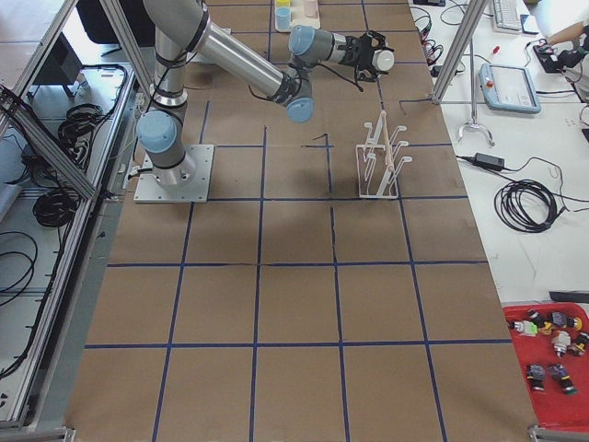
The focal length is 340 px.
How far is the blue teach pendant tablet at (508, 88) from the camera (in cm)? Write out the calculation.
Edge pixels: (481, 86), (535, 90)
Real size ≈ 23.2 cm
Size in pixels = √((535 - 481)² + (90 - 86)²) = 54 px
Depth = focal length · real size / size in pixels = 340 · 23.2 / 54 = 146.1 cm
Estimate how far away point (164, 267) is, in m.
1.058
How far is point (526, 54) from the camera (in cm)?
167.1
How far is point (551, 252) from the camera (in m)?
1.143
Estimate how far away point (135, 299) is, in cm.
100.8
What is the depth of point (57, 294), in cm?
169.7
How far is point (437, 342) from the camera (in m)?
0.941
